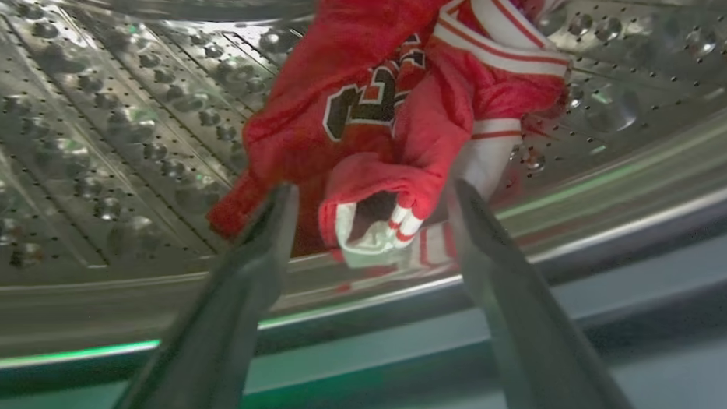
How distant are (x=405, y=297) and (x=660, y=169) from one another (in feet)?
0.321

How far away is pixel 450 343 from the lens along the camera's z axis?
5.25 inches

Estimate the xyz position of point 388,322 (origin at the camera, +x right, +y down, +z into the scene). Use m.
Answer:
(0.009, 0.041, 0.138)

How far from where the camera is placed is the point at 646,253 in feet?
0.379

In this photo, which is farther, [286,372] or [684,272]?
[286,372]

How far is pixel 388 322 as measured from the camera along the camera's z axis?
0.138 metres

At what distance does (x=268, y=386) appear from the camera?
134mm

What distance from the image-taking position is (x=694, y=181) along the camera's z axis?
0.113m

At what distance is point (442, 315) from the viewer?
0.136m

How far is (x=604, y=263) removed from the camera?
4.75 inches

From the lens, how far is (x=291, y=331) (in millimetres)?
138

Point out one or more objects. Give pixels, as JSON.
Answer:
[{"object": "steel drum", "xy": [80, 111]}, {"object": "jersey", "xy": [367, 57]}]

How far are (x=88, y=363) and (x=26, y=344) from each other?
0.060 ft

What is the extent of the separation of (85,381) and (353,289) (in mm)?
84

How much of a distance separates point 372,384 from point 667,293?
96 millimetres

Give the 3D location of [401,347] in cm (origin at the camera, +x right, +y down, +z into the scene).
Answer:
(1.3, 4.9, 13.6)
